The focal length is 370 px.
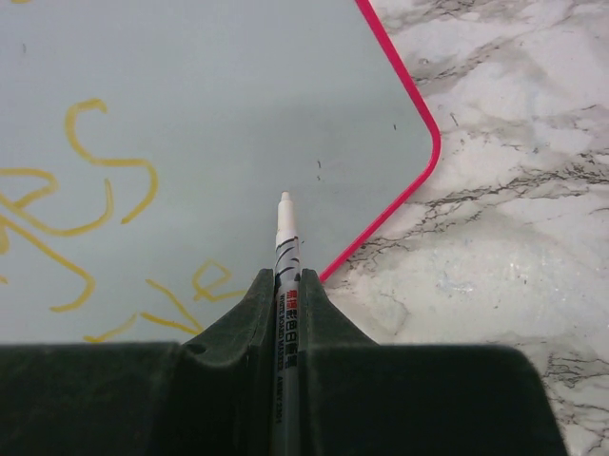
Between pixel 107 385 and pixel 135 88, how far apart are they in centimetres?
17.7

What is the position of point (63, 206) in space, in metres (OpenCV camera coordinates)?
(-0.117, -0.011, 0.178)

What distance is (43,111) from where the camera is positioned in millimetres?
165

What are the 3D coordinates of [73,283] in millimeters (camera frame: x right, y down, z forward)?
(-122, 28, 193)

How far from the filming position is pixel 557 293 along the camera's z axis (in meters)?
0.23

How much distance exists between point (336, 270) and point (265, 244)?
6.8 cm

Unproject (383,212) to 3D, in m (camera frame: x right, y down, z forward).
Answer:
(0.050, -0.012, 0.248)

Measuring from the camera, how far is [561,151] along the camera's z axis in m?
0.24

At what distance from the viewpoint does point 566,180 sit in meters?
0.24

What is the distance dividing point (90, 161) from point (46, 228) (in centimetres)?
4.0

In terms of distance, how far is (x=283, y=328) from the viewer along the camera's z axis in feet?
0.38

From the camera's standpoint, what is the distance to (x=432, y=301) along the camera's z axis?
24.7cm

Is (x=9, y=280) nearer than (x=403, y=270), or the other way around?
(x=9, y=280)

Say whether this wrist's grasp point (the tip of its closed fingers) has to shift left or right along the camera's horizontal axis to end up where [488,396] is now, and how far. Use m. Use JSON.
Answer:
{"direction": "right", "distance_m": 0.022}

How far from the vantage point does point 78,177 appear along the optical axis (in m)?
0.18

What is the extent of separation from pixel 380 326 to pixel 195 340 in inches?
7.47

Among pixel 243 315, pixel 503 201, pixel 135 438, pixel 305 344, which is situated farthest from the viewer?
pixel 503 201

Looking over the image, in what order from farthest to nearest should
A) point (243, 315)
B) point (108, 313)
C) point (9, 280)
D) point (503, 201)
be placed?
1. point (503, 201)
2. point (108, 313)
3. point (9, 280)
4. point (243, 315)

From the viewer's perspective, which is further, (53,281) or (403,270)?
(403,270)

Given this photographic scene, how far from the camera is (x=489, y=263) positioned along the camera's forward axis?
0.792 feet

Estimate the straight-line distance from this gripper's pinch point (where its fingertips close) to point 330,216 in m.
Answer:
0.09

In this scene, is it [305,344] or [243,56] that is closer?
[305,344]

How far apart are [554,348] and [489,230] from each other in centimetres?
8.0

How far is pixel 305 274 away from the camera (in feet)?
0.46

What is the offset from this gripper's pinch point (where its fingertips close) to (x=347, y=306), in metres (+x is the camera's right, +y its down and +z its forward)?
(0.035, 0.034, 0.113)

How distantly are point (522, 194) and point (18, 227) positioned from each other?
11.29 inches

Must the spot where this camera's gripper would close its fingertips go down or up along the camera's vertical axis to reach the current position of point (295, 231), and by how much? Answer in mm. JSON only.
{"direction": "up", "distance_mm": 19}
